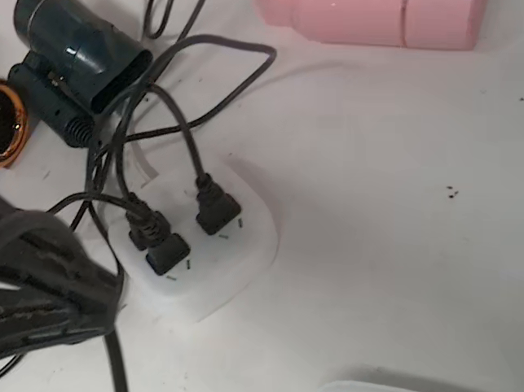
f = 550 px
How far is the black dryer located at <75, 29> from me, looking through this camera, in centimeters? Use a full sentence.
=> The range from the camera to the black dryer located at <75, 29> is 47.7 cm.
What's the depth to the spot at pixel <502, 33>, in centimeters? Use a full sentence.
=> The spot at pixel <502, 33> sits 45.5 cm from the camera.
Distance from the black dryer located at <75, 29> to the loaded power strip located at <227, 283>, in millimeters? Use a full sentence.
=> The loaded power strip located at <227, 283> and the black dryer located at <75, 29> are 268 mm apart.
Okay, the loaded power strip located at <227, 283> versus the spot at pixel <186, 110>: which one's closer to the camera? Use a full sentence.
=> For the loaded power strip located at <227, 283> versus the spot at pixel <186, 110>, closer to the camera is the loaded power strip located at <227, 283>.
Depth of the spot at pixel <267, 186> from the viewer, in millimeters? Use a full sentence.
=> The camera is separated from the spot at pixel <267, 186> by 416 mm.
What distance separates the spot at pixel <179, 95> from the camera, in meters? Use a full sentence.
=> Relative to the camera, the spot at pixel <179, 95> sits at a depth of 0.487 m.
